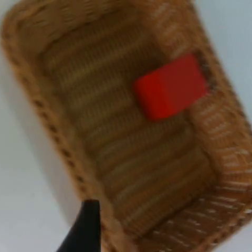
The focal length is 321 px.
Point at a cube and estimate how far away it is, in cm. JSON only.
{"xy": [171, 86], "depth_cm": 32.0}
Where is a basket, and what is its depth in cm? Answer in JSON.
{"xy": [48, 120], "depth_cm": 30.1}
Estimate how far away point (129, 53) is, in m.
0.369
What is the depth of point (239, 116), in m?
0.337
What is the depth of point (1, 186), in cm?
33.6
